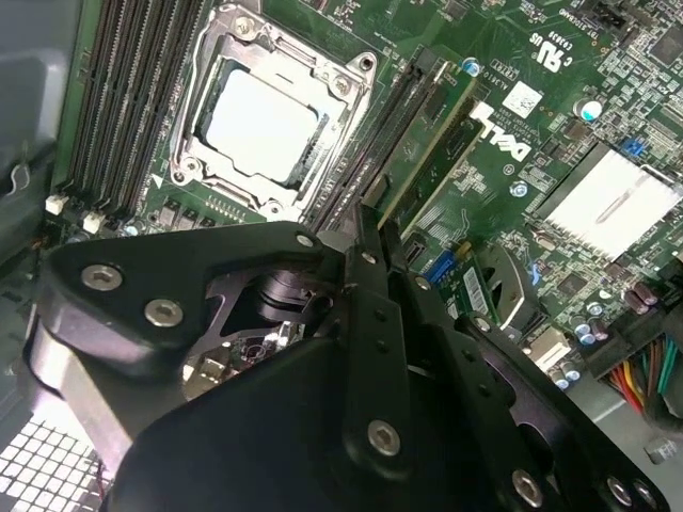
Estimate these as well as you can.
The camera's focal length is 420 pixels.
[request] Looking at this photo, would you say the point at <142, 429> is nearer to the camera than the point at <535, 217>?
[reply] yes
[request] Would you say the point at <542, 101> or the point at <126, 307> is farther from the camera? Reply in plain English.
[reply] As for the point at <542, 101> and the point at <126, 307>, the farther away is the point at <542, 101>.
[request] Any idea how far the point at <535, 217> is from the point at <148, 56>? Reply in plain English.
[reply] A straight line from the point at <535, 217> to the point at <148, 56> would be 0.198 m long.
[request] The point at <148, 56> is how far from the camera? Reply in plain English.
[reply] The estimated depth of the point at <148, 56> from the camera is 0.187 m.
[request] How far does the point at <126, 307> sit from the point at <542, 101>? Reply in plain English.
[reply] From the point at <542, 101> to the point at <126, 307> it is 0.185 m.
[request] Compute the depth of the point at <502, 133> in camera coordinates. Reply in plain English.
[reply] The point at <502, 133> lies at roughly 0.192 m from the camera.
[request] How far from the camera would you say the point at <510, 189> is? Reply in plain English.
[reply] The camera depth at the point at <510, 189> is 0.205 m.
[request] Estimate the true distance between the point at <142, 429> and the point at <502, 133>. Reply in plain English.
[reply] A string stretched from the point at <142, 429> to the point at <502, 133> would measure 0.184 m.
